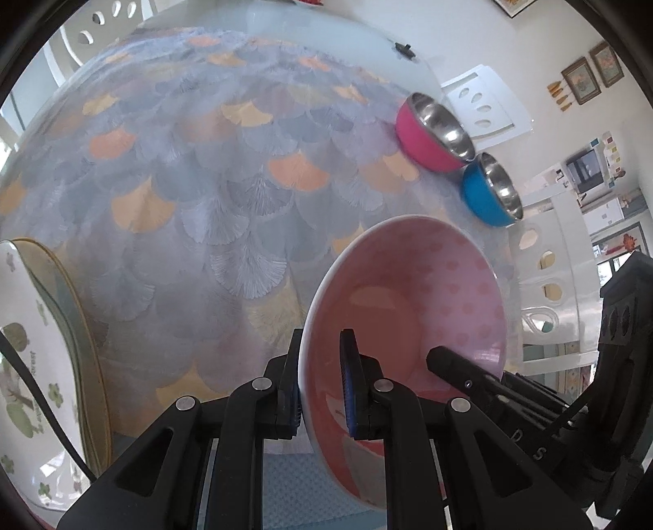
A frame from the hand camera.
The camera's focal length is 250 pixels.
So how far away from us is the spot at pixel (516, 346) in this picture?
0.293 m.
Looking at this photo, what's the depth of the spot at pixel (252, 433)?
0.054 m.
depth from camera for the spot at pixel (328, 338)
0.148 m.
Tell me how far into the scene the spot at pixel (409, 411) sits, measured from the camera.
0.062 m.
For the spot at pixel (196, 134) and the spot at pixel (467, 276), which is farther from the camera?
The spot at pixel (196, 134).
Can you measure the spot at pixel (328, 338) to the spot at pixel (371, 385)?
0.072 m.
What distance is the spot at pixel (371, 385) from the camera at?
0.077 m.
